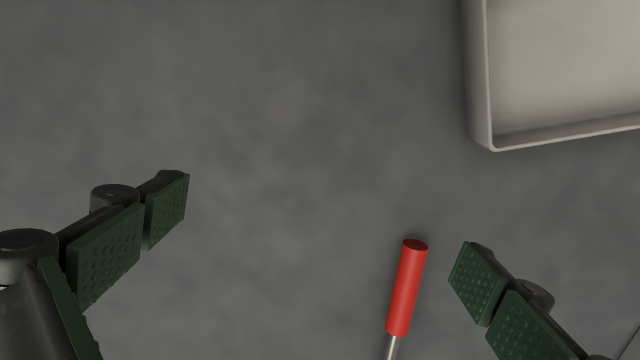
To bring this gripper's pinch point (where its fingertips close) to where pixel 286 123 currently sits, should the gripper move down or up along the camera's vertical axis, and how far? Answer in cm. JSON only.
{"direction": "up", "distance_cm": 8.3}

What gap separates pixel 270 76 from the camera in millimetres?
333

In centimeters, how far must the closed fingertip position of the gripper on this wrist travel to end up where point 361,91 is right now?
20.4

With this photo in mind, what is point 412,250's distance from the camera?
13.85 inches

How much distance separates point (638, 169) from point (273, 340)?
0.448 meters

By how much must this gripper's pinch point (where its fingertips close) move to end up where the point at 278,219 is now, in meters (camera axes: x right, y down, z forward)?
(-0.049, 0.019, 0.207)

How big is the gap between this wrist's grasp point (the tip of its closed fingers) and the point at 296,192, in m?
0.200

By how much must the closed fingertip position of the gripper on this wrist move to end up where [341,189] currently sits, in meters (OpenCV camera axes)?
(0.021, -0.015, 0.195)

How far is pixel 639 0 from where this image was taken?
30.1 centimetres

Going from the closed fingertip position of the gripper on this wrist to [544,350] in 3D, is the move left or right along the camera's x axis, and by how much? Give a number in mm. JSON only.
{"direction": "right", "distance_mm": 70}

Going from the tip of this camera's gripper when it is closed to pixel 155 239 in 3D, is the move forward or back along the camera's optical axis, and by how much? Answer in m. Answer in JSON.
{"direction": "back", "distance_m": 0.031}

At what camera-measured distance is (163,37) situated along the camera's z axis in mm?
326

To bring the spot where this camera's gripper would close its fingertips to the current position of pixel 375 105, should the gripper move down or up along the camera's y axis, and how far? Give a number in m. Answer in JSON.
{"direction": "up", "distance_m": 0.100}

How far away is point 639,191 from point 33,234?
0.489 meters

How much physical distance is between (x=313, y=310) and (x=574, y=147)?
0.335 metres

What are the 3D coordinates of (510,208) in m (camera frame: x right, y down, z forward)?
(0.206, 0.031, 0.363)

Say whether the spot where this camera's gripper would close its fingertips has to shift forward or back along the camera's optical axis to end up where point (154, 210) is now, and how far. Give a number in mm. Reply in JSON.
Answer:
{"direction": "back", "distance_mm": 38}

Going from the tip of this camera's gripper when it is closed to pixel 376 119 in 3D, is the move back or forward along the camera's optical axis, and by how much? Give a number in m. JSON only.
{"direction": "forward", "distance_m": 0.172}

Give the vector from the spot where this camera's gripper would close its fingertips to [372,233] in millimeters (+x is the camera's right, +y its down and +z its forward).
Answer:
(56, 35, 208)

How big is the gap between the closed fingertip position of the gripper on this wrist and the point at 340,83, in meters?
0.204
